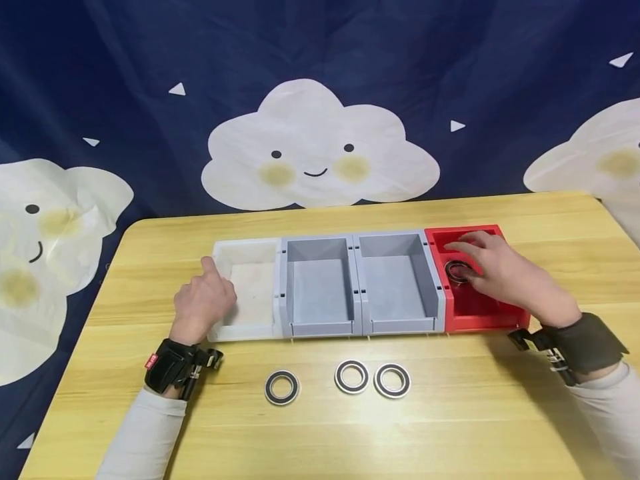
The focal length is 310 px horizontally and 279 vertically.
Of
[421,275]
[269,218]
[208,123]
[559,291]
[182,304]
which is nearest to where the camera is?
[559,291]

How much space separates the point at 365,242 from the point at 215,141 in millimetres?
330

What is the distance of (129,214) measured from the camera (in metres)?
0.68

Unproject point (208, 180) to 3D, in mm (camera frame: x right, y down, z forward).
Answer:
(-222, -131, 613)

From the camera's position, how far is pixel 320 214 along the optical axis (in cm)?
66.6

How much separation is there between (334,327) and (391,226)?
25.7cm

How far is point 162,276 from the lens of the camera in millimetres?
595

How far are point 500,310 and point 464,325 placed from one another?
0.10m

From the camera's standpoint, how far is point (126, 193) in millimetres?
672

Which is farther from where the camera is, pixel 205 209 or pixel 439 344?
pixel 205 209

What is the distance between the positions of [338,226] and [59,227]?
1.672 ft

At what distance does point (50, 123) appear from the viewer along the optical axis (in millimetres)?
492

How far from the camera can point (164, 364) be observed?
1.262ft

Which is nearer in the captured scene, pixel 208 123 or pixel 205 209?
pixel 208 123

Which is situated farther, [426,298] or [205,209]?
[205,209]

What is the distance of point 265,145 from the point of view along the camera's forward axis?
0.56m

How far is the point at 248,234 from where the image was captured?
2.018 feet

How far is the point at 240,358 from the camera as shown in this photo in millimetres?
495

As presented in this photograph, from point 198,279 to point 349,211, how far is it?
1.143 feet

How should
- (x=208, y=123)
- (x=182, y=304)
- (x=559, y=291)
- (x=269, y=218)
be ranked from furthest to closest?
(x=269, y=218)
(x=208, y=123)
(x=182, y=304)
(x=559, y=291)

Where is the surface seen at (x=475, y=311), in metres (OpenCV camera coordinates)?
(0.270, 0.137, 0.552)

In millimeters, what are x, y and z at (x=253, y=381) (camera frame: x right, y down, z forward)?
(-101, 239, 474)

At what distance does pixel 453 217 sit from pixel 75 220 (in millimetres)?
738
